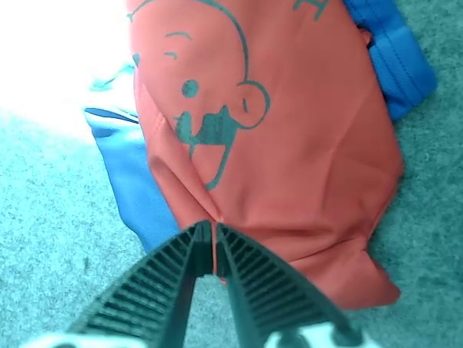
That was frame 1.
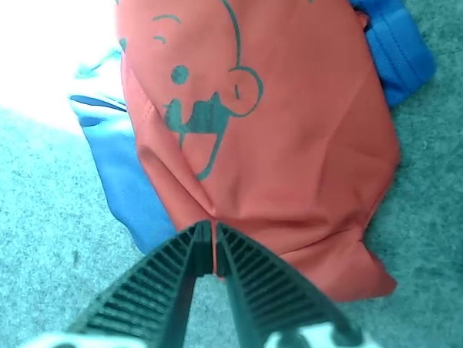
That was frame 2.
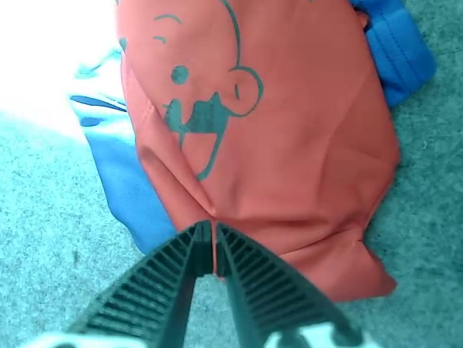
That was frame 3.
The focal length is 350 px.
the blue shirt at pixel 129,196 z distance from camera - 21.2 cm
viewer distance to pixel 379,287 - 18.6 cm
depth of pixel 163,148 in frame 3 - 19.1 cm
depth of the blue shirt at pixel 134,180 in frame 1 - 22.3 cm
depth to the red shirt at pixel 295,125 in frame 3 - 19.3 cm
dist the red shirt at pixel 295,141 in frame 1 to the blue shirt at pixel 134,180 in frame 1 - 10.4 cm
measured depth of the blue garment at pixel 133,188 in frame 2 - 21.2 cm
